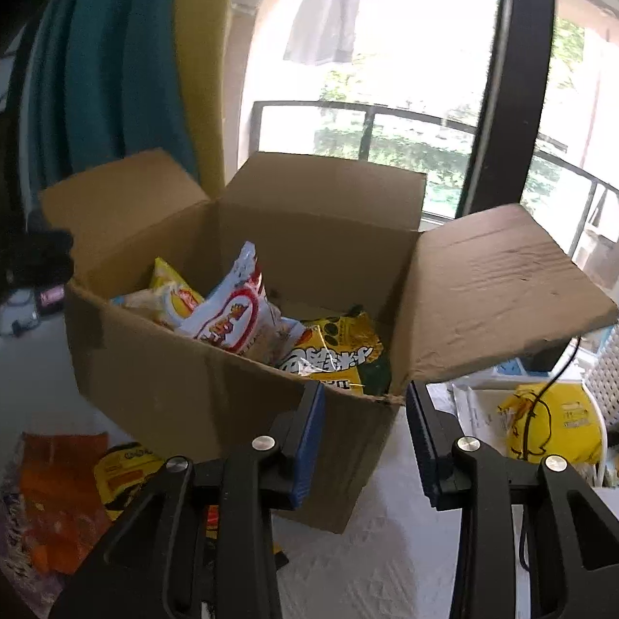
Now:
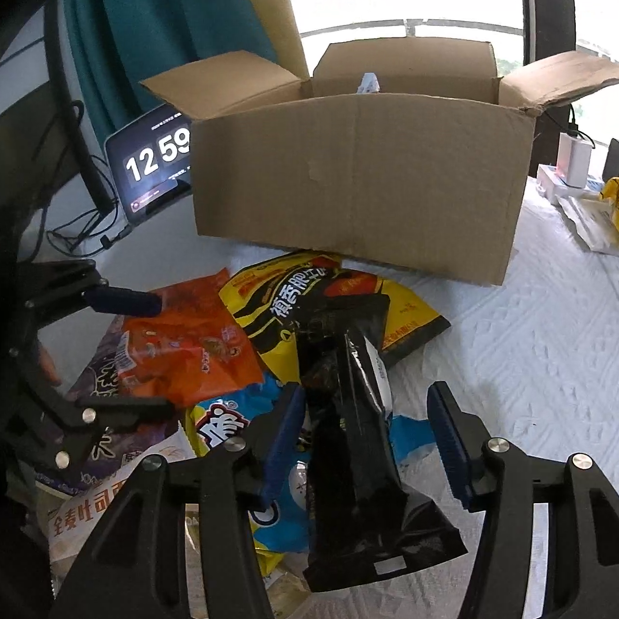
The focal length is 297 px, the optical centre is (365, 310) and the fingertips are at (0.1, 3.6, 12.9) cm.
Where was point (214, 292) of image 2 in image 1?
[92, 463]
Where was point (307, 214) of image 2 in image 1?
[158, 435]
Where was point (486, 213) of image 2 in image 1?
[330, 475]
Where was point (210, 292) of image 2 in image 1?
[89, 458]
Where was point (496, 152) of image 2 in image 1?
[343, 431]
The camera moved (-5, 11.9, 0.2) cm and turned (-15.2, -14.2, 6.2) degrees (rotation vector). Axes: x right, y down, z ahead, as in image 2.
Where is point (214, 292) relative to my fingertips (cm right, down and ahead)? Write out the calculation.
In image 1: (92, 463)
Lens distortion: too large to triangulate
Depth by eye: about 22.3 cm
Right of the camera: about -12.5 cm
Down from the camera: about -1.5 cm
Offset = (right, down, depth) - fingertips = (-12.5, -1.5, 22.3) - (0.1, 3.6, 12.9) = (-12.6, -5.1, 9.4) cm
Between the fingers? no
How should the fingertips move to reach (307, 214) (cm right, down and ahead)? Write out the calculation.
In image 1: (158, 435)
Lens distortion: too large to triangulate
Depth by eye: about 19.8 cm
Right of the camera: about -4.0 cm
Down from the camera: about -6.8 cm
Offset = (right, down, depth) - fingertips = (-4.0, -6.8, 19.8) - (0.1, 3.6, 12.9) = (-4.1, -10.4, 6.9) cm
Between the fingers? no
